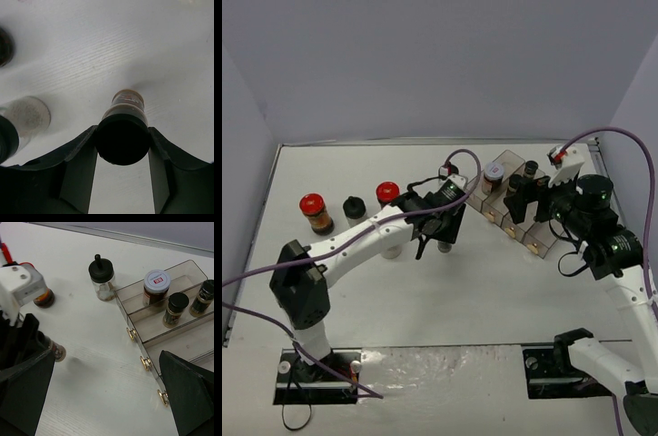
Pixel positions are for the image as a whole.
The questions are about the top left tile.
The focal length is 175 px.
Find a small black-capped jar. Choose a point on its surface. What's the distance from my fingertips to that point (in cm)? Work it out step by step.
Where the fingertips would meet: pixel (123, 129), depth ≈ 14.9 cm
Small black-capped jar: pixel (123, 139), depth ≈ 11.9 cm
Forward = object depth − fingertip depth = 11.9 − 14.9 = -3.0 cm
Right of the fingertips ≈ 0.1 cm
Down from the fingertips ≈ 0.3 cm
Distance = √(forward² + right² + down²) = √((-3.0)² + 0.1² + 0.3²) = 3.0 cm
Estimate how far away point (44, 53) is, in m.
0.257
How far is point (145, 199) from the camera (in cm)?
32.5
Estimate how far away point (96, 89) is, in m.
0.273
